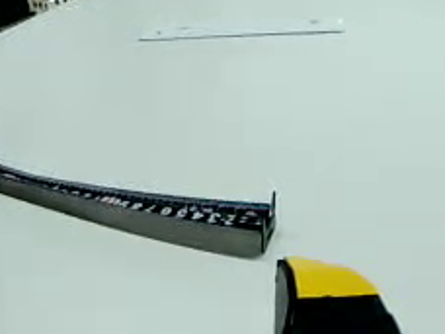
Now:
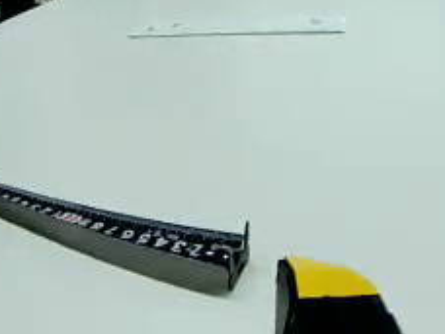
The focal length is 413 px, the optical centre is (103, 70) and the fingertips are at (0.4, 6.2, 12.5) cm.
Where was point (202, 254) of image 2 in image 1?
[235, 223]
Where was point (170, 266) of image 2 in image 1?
[205, 236]
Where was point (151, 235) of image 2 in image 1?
[187, 210]
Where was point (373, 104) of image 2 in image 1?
[373, 95]
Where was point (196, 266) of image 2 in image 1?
[230, 233]
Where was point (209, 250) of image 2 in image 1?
[241, 219]
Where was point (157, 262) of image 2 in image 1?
[192, 233]
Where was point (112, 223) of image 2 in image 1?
[150, 203]
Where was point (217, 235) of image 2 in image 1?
[247, 206]
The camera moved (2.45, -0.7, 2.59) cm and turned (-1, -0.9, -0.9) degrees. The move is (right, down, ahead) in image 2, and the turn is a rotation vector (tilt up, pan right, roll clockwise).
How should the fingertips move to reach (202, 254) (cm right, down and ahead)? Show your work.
Match in image 1: (235, 223)
Lens distortion: significant, but it mostly cancels in the depth
Corrected for the turn = (235, 223) rotated by (1, 0.9, 0.9) degrees = (239, 218)
Disparity in x = 239 - 202 = 37 px
Pixels from centre = 239 - 103 = 136 px
Depth = (focal length · move right - pixels from centre · move ahead) / disparity = (413 · 2.45 - 136 · 2.59) / 37 = (1011.85 - 352.24) / 37 = 659.61 / 37 = 17.8 cm
Right of the camera ≈ 4.7 cm
Down from the camera ≈ 8.7 cm
Offset = (right, down, depth) - fingertips = (4.7, 8.7, 17.8) - (0.4, 6.2, 12.5) = (4.3, 2.5, 5.3) cm
If I closed now, would that point be between the fingertips? no
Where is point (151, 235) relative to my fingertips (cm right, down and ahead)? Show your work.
Match in image 1: (187, 210)
Lens distortion: significant, but it mostly cancels in the depth
Corrected for the turn = (187, 210) rotated by (1, 0.9, 0.9) degrees = (191, 204)
Disparity in x = 191 - 151 = 40 px
Pixels from centre = 191 - 103 = 88 px
Depth = (focal length · move right - pixels from centre · move ahead) / disparity = (413 · 2.45 - 88 · 2.59) / 40 = (1011.85 - 227.92) / 40 = 783.93 / 40 = 19.6 cm
Right of the camera ≈ 2.4 cm
Down from the camera ≈ 8.3 cm
Offset = (right, down, depth) - fingertips = (2.4, 8.3, 19.6) - (0.4, 6.2, 12.5) = (2.0, 2.1, 7.1) cm
If I closed now, would that point be between the fingertips? no
